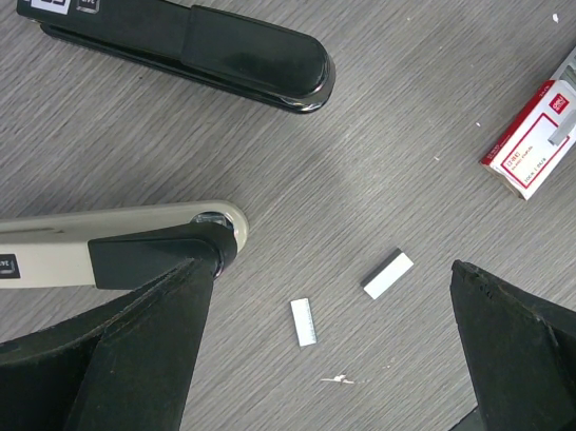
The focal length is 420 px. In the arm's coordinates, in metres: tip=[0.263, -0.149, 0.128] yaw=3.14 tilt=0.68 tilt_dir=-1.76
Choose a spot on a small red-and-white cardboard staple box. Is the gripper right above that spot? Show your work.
Small red-and-white cardboard staple box: pixel (533, 141)
Spot straight below the gripper: (304, 208)
Error right in the image ≈ 0.146 m
Error up in the image ≈ 0.042 m
Image right, in the arm's axes = (cos(yaw), sin(yaw)) = (cos(3.14), sin(3.14)) = (-1.000, 0.002)
Image up, in the arm's axes = (-sin(yaw), cos(yaw)) = (-0.002, -1.000)
Move = error right × image right + error up × image up = 0.146 × (-1.000, 0.002) + 0.042 × (-0.002, -1.000) = (-0.146, -0.042) m
Goal = tip + move = (0.263, -0.149) + (-0.146, -0.042) = (0.117, -0.191) m
Length of the move = √((-0.146)² + (-0.042)²) = 0.152 m
Lined up (within 0.02 m)? 0.152 ≥ 0.02, so no
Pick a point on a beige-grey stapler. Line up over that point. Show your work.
Beige-grey stapler: pixel (107, 240)
Spot straight below the gripper: (304, 208)
Error right in the image ≈ -0.098 m
Error up in the image ≈ -0.002 m
Image right, in the arm's axes = (cos(yaw), sin(yaw)) = (cos(3.14), sin(3.14)) = (-1.000, 0.002)
Image up, in the arm's axes = (-sin(yaw), cos(yaw)) = (-0.002, -1.000)
Move = error right × image right + error up × image up = -0.098 × (-1.000, 0.002) + (-0.002) × (-0.002, -1.000) = (0.098, 0.002) m
Goal = tip + move = (0.263, -0.149) + (0.098, 0.002) = (0.361, -0.147) m
Length of the move = √(0.098² + 0.002²) = 0.098 m
Lined up before moving (within 0.02 m)? 0.098 ≥ 0.02, so no
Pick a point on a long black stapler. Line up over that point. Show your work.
Long black stapler: pixel (191, 41)
Spot straight below the gripper: (304, 208)
Error right in the image ≈ -0.051 m
Error up in the image ≈ 0.086 m
Image right, in the arm's axes = (cos(yaw), sin(yaw)) = (cos(3.14), sin(3.14)) = (-1.000, 0.002)
Image up, in the arm's axes = (-sin(yaw), cos(yaw)) = (-0.002, -1.000)
Move = error right × image right + error up × image up = -0.051 × (-1.000, 0.002) + 0.086 × (-0.002, -1.000) = (0.051, -0.086) m
Goal = tip + move = (0.263, -0.149) + (0.051, -0.086) = (0.314, -0.235) m
Length of the move = √(0.051² + (-0.086)²) = 0.100 m
Lined up before moving (within 0.02 m)? 0.100 ≥ 0.02, so no
